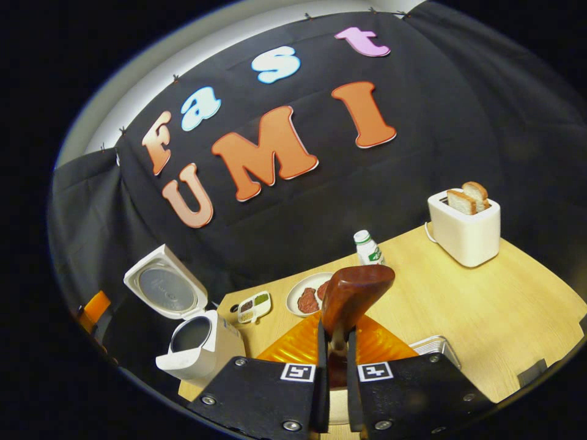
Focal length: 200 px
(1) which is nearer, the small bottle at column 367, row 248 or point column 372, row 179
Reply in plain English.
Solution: Comparing the small bottle at column 367, row 248 with point column 372, row 179, the nearer to the camera is the small bottle at column 367, row 248.
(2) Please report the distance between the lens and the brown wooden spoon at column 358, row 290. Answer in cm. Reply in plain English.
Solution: The range from the camera to the brown wooden spoon at column 358, row 290 is 7.4 cm.
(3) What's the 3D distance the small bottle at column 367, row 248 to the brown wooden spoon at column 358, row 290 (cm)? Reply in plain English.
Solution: The distance of the small bottle at column 367, row 248 from the brown wooden spoon at column 358, row 290 is about 36.9 cm.
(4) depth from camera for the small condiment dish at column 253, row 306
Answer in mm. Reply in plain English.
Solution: The z-distance from the camera to the small condiment dish at column 253, row 306 is 674 mm.
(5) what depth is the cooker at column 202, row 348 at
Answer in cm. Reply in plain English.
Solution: In camera coordinates, the cooker at column 202, row 348 has a depth of 32.0 cm.
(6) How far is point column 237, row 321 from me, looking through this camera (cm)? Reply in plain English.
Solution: Point column 237, row 321 is at a depth of 64.7 cm.
